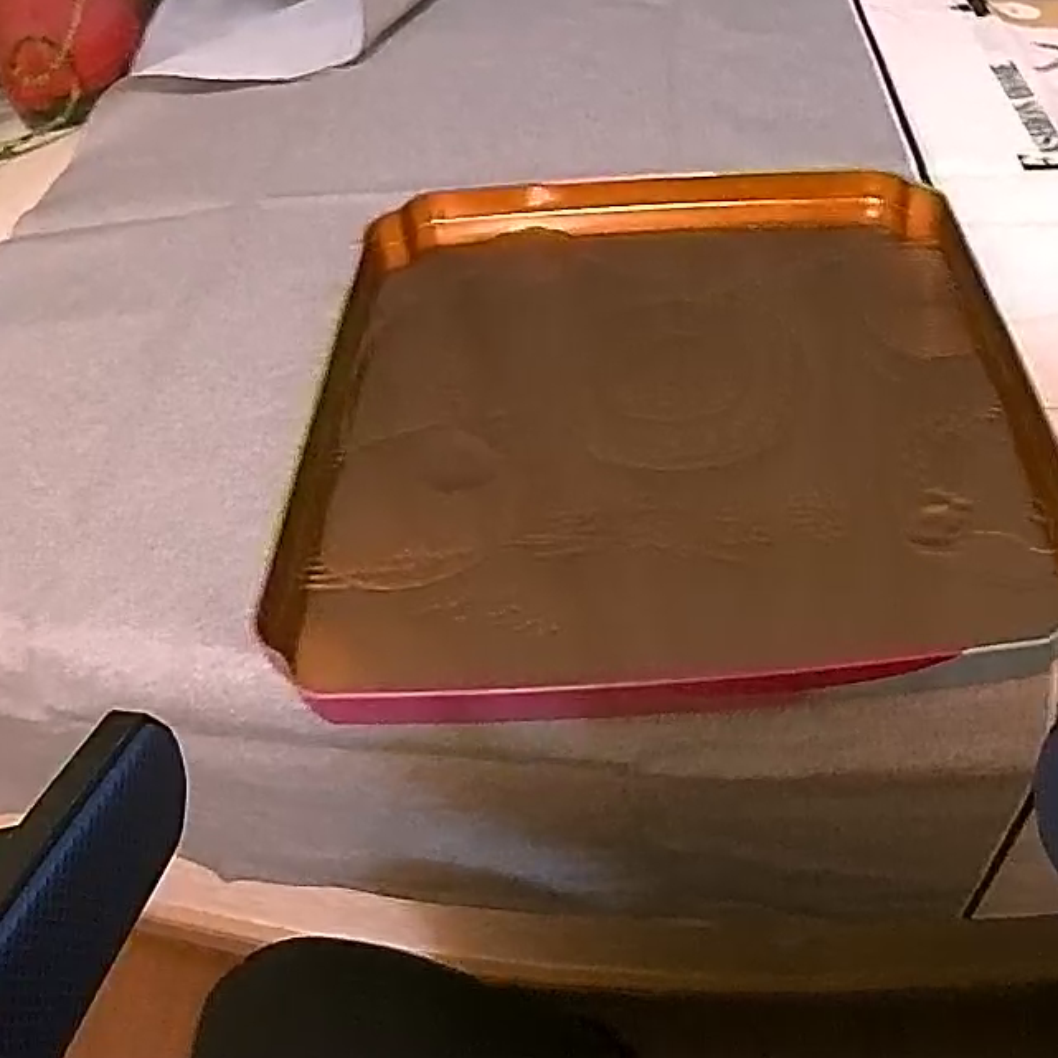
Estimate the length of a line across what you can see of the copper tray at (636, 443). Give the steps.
Actual span: about 25.8 cm
Edge pixels: (299, 467), (1045, 420)
Span in the image = sqrt((1045 - 299)^2 + (467 - 420)^2) = 747 px
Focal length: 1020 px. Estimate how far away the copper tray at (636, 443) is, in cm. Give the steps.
Distance from the camera = focal length * actual span / span in the image = 1020 * 25.8 / 747 = 35.2 cm
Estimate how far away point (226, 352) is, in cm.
40.8
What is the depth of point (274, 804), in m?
0.346
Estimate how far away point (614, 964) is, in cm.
58.9
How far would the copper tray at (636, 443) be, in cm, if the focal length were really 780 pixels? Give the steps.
Distance from the camera = focal length * actual span / span in the image = 780 * 25.8 / 747 = 26.9 cm
